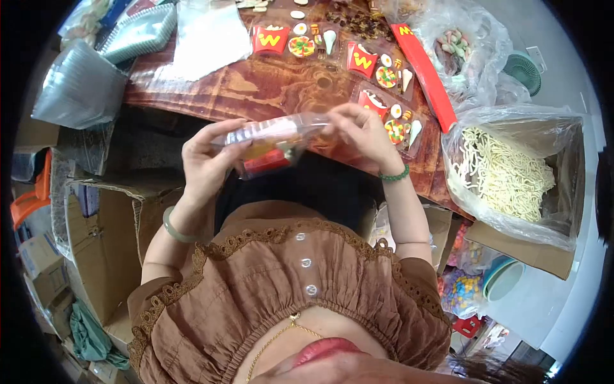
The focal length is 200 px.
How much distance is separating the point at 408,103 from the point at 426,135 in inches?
3.89

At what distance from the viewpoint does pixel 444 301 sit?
3.590 ft

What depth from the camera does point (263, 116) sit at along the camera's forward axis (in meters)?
0.357

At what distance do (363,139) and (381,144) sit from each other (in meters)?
0.029

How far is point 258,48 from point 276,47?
0.038 meters

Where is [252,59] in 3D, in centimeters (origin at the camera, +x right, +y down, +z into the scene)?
(-12.4, -28.5, 32.3)

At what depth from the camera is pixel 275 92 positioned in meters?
0.352

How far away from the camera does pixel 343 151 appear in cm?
39.9

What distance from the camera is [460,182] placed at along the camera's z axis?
493mm

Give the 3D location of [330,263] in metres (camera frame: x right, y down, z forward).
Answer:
(0.021, 0.075, 0.210)

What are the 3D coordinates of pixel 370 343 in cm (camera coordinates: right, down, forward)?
(5.9, 14.9, 15.0)

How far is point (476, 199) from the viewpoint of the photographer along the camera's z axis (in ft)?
1.407

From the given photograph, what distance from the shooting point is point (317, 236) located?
0.231 m

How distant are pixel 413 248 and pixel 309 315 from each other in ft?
0.852

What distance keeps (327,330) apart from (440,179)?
0.516 m

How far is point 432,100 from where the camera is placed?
1.355ft

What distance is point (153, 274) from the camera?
0.216 m

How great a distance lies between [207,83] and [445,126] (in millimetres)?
601
